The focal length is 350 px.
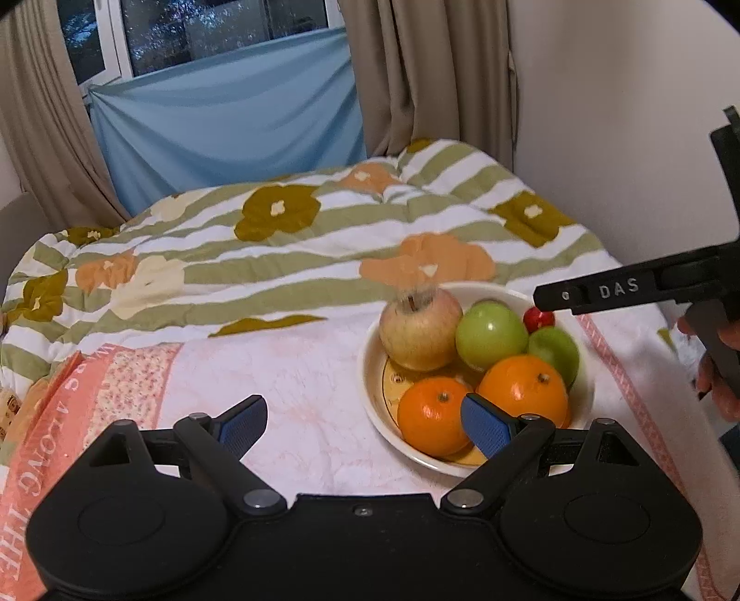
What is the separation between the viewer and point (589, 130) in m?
0.763

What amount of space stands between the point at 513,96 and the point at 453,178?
21.67 inches

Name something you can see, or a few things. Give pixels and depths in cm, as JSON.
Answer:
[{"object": "bowl", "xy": [370, 370], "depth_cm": 27.9}]

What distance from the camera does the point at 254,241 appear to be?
2.767ft

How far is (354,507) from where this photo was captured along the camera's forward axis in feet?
0.198

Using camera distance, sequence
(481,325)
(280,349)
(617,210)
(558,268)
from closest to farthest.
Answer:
(481,325), (280,349), (558,268), (617,210)

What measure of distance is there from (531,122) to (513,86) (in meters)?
0.166

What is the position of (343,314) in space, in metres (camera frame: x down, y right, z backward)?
(-0.013, -0.037, -0.628)

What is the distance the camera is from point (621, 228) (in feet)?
2.550

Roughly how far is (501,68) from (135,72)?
58.19 inches

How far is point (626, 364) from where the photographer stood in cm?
26.9

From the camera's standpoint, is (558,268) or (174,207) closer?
(558,268)

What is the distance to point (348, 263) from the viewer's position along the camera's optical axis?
2.396ft

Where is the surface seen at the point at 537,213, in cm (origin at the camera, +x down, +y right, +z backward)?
(-27.6, 44.6, -77.5)

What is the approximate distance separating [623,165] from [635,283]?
3.028ft

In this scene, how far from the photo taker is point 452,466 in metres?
0.201

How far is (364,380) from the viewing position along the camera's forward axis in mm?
262

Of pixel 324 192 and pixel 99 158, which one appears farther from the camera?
pixel 99 158
